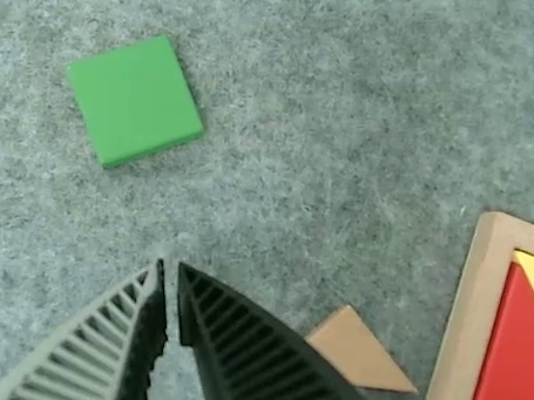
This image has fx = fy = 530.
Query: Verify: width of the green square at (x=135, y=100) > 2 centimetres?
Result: Yes
